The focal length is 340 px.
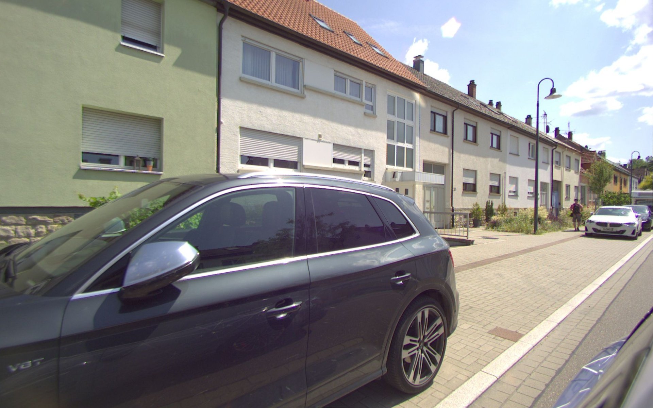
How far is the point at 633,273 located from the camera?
7.20 metres

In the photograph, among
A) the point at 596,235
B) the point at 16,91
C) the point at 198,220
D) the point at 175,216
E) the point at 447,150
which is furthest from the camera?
the point at 447,150

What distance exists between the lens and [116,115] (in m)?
8.25

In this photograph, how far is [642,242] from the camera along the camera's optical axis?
1271 cm

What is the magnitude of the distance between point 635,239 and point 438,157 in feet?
28.5

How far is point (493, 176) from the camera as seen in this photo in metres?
22.3

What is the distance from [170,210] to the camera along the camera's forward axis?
161cm

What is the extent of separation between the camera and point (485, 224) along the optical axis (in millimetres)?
18304

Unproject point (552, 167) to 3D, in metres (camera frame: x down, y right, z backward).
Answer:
(-2.84, 20.63, -30.18)

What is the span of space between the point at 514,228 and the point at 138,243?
18291mm

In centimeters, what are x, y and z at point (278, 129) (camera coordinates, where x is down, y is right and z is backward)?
(-226, -144, -1120)

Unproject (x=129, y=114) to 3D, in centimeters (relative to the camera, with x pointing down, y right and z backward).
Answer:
(-207, -482, -845)

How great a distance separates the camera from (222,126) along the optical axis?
32.6 ft

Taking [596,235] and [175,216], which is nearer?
[175,216]

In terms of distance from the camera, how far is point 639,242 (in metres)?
12.7

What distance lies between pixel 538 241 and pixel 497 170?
35.9 feet

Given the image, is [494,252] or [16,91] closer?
[16,91]

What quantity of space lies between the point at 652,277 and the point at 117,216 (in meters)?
9.29

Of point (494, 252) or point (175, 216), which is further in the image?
point (494, 252)

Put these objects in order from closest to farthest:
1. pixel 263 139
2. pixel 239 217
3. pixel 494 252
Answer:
pixel 239 217 < pixel 494 252 < pixel 263 139

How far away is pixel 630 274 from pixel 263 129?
32.3 ft

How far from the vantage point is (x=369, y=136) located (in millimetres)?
14141

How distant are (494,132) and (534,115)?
2070 cm
